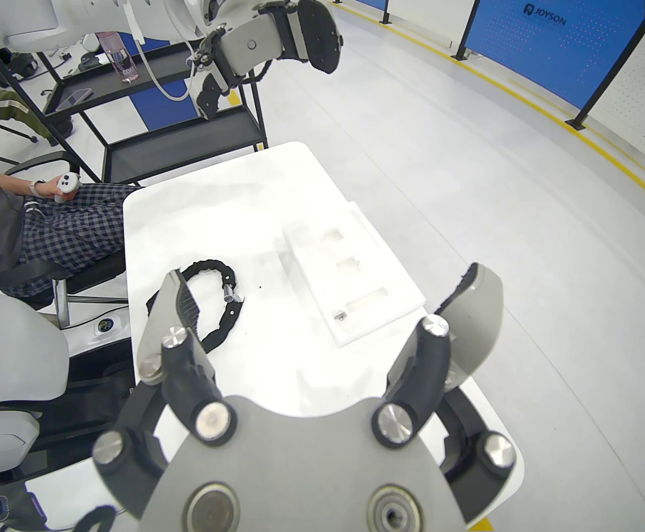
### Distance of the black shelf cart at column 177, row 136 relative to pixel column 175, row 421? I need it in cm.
~125.9 centimeters

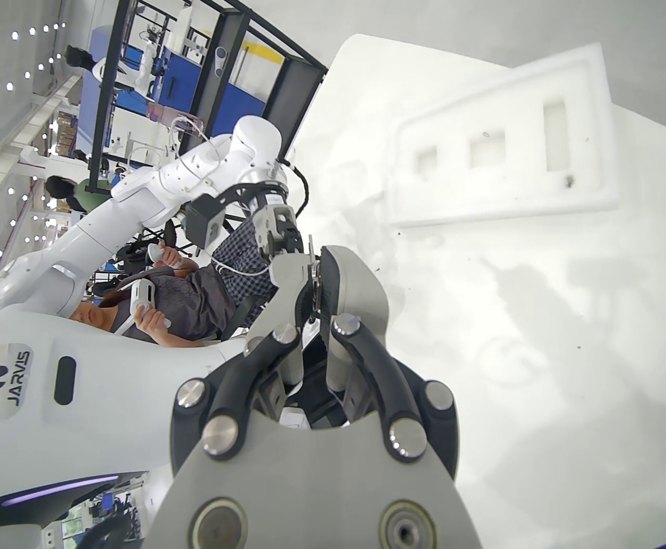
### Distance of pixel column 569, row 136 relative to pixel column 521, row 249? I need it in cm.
~15.4 centimeters

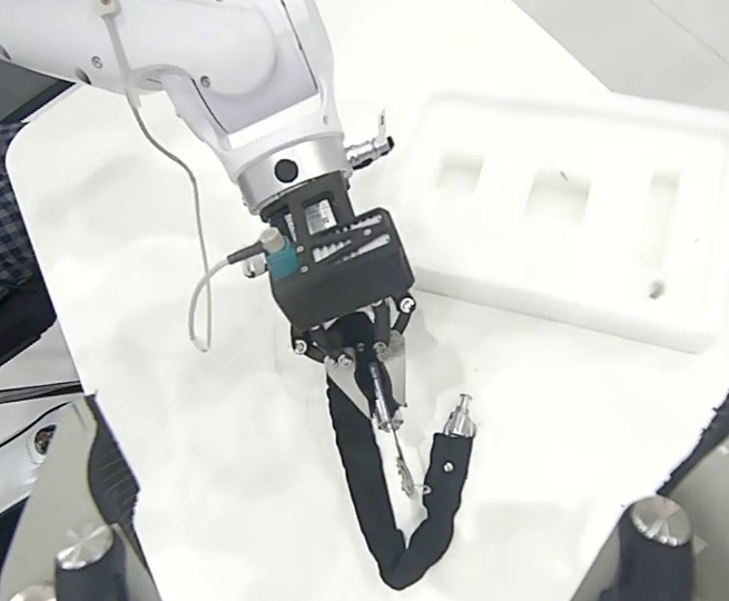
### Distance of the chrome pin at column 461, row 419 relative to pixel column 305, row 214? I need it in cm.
~21.4 centimeters

